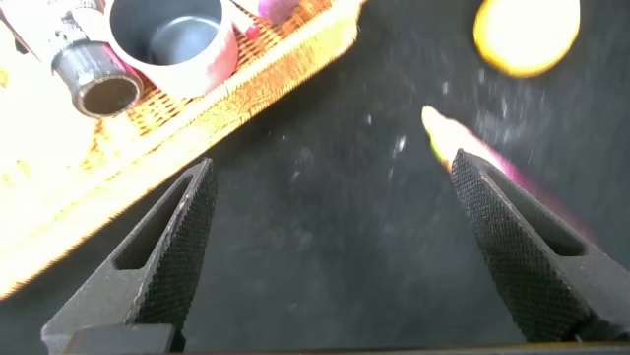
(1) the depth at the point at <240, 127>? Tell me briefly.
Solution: Depth: 11.0 in.
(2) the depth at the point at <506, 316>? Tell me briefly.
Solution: Depth: 10.0 in.
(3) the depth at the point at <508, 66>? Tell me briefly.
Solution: Depth: 10.7 in.
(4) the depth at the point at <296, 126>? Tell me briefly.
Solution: Depth: 11.0 in.
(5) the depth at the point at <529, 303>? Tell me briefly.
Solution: Depth: 3.1 in.
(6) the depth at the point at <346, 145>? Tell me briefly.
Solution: Depth: 10.9 in.
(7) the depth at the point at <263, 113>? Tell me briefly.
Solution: 11.1 in or so.
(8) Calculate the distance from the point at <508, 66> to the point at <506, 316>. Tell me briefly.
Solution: About 8.2 in, straight-line.
